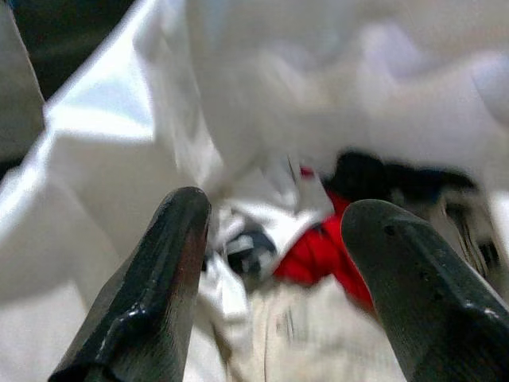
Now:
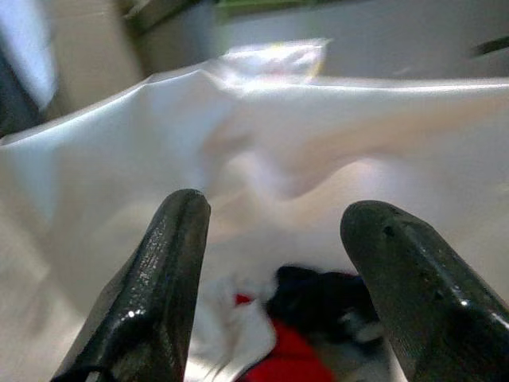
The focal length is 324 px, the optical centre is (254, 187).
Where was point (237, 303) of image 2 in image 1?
[301, 175]
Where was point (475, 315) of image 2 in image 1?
on the gripper
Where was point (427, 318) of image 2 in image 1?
on the gripper
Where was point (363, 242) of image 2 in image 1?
on the gripper
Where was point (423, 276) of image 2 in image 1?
on the gripper
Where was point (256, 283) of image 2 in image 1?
[316, 161]
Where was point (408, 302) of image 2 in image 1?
on the gripper
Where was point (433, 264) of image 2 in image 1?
on the gripper
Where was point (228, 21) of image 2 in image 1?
out of view
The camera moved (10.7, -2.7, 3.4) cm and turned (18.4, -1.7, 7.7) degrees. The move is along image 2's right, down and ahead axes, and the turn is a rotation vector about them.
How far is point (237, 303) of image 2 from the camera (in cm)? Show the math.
In image 1: (301, 175)
Lens distortion: small
With the camera's turn undone = (301, 175) rotated by (-18.4, 1.7, -7.7) degrees = (318, 274)
Parallax in x = 318 - 237 = 81 px
Pixels from centre = 318 - 254 = 64 px
Depth = (focal length * move right - pixels from centre * move ahead) / parallax = (324 * 10.7 - 64 * 3.4) / 81 = (3466.8 - 217.6) / 81 = 3249.2 / 81 = 40.1 cm
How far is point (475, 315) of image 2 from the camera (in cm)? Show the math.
In image 1: it moves with the camera, so can't triangulate
Depth: about 5.6 cm
